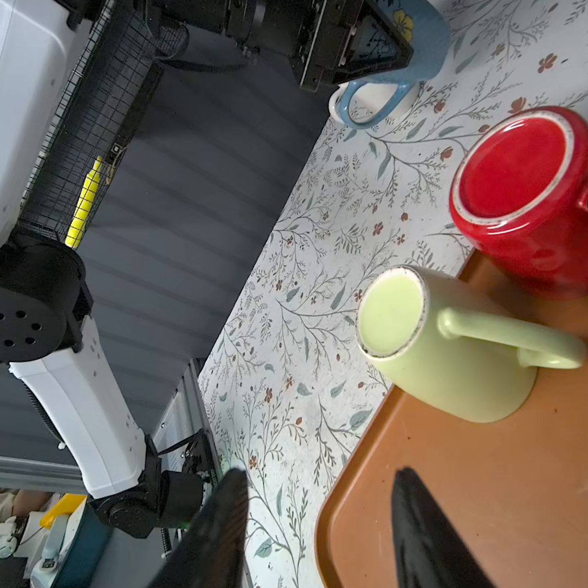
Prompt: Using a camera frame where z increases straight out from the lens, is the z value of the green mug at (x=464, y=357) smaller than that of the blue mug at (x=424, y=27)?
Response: yes

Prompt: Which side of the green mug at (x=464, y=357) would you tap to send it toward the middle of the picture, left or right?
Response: right

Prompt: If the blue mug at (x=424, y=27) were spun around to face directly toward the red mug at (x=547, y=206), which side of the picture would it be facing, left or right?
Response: right

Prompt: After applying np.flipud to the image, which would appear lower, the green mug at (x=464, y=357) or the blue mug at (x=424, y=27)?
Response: the blue mug

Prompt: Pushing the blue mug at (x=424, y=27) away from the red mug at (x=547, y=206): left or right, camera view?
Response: left

